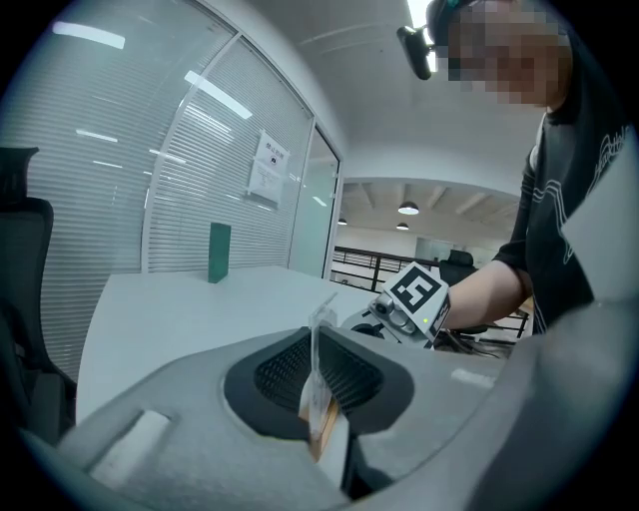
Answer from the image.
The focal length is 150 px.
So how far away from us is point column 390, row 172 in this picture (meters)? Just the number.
1.98

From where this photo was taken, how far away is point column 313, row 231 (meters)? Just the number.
1.85

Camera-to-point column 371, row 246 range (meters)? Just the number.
5.26

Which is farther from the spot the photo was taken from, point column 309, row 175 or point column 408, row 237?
point column 408, row 237

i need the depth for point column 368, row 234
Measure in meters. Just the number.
5.27

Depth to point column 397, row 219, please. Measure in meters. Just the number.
4.83

